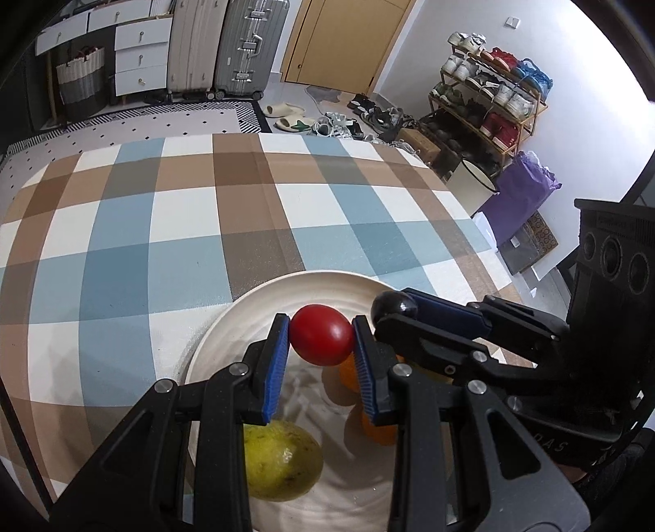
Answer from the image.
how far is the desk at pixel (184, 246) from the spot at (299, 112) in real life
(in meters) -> It comes to 1.654 m.
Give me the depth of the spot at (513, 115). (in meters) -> 0.932 m, roughly.
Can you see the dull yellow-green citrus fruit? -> yes
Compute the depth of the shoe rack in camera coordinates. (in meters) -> Maybe 1.146 m.
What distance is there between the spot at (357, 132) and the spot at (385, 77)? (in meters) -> Close to 1.645 m.
